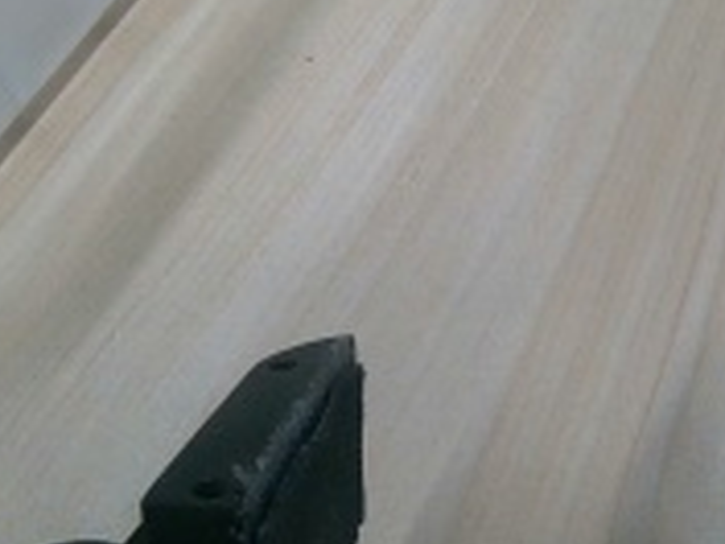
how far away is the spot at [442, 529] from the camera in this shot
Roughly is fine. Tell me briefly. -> Along the camera's viewing axis, the spot at [442, 529] is 13 cm out.
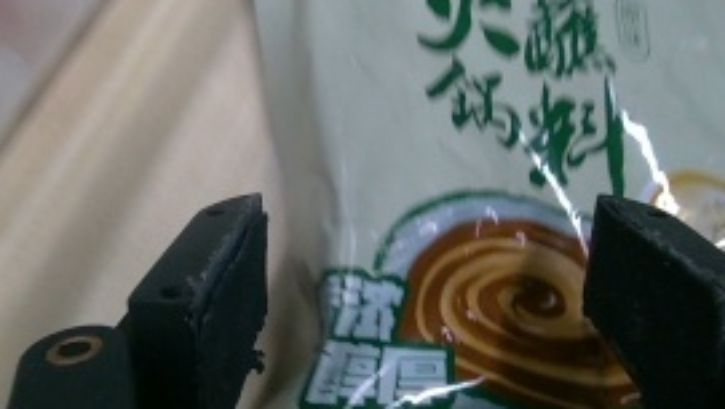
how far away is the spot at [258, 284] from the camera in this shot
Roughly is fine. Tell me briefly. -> Along the camera's viewing axis, the spot at [258, 284] is 9 cm out.
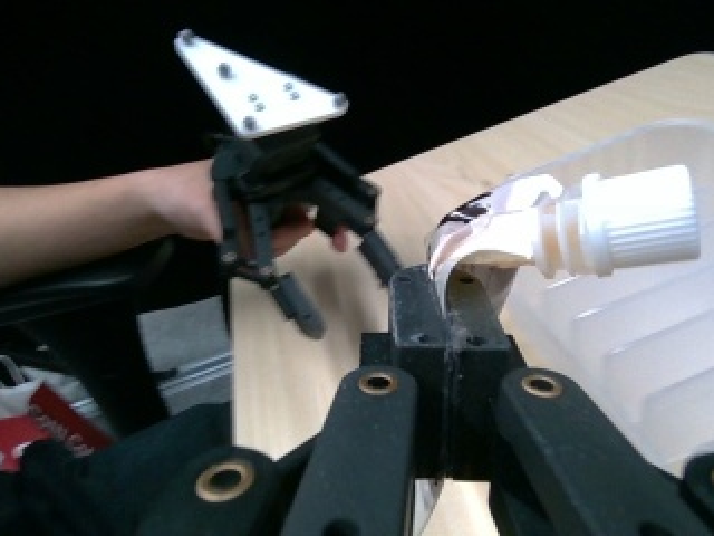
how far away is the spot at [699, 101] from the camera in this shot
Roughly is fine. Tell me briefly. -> Along the camera's viewing axis, the spot at [699, 101] is 46 cm out.
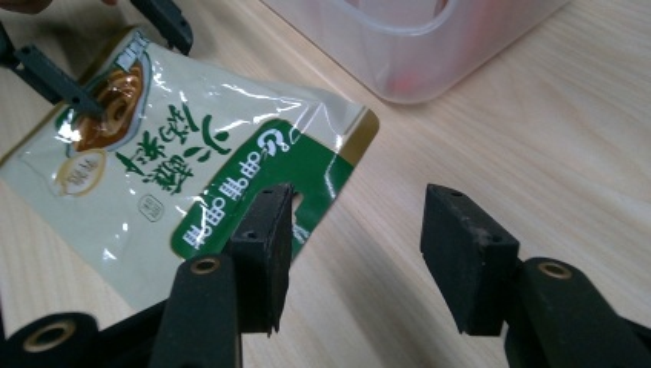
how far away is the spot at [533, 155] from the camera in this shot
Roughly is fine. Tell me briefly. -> Along the camera's viewing axis, the spot at [533, 155] is 14 cm out.
